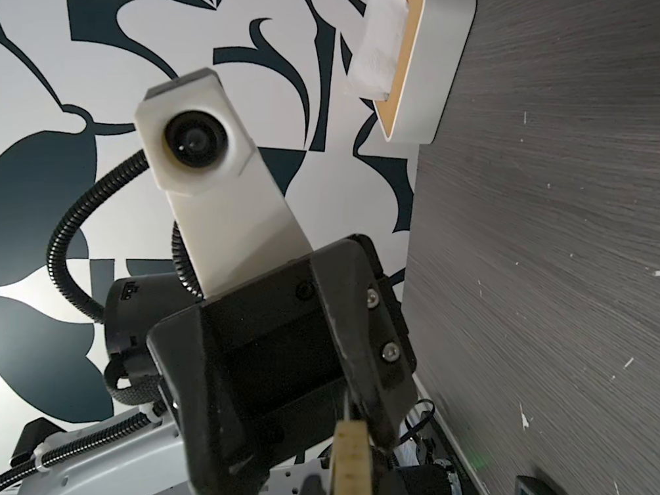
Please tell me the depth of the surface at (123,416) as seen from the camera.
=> 337 millimeters
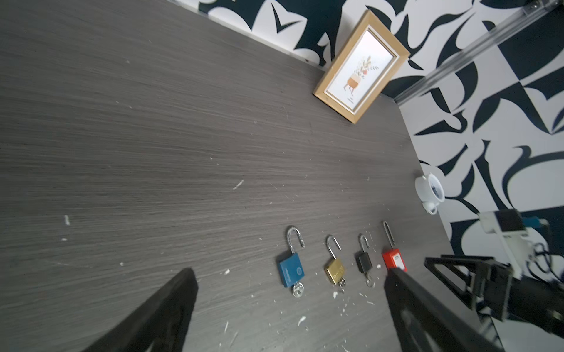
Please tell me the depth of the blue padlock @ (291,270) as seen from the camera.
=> 297 millimeters
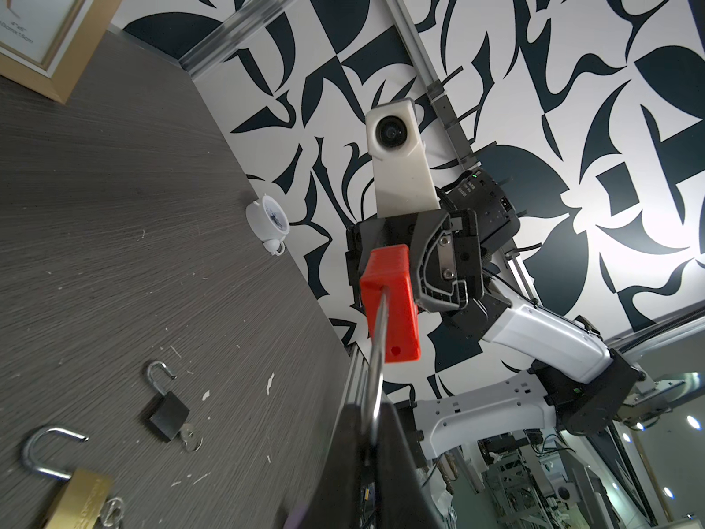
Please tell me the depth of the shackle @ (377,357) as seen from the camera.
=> 99 millimeters
